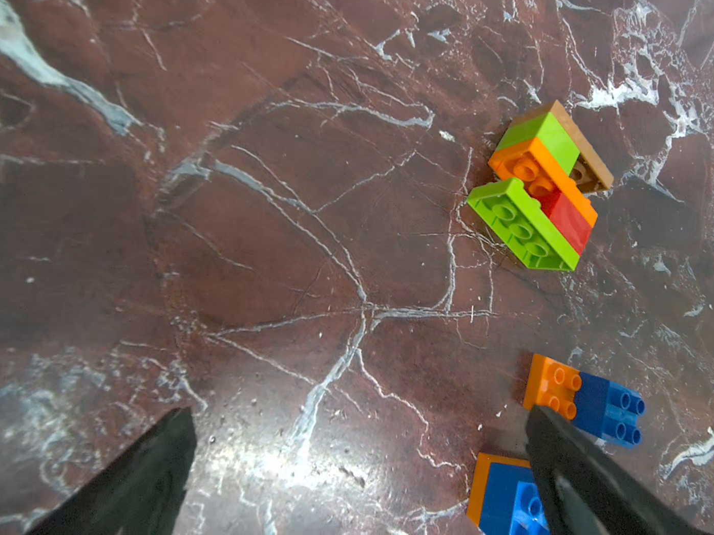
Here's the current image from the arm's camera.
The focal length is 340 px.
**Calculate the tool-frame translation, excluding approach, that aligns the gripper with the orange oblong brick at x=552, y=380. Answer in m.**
right 0.118 m, then down 0.083 m

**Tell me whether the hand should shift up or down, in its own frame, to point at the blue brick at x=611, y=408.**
down

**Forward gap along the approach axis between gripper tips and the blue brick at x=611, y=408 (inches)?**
3.0 in

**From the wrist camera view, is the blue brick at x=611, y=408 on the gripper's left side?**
no

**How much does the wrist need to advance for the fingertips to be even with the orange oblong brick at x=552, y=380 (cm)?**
8.4 cm

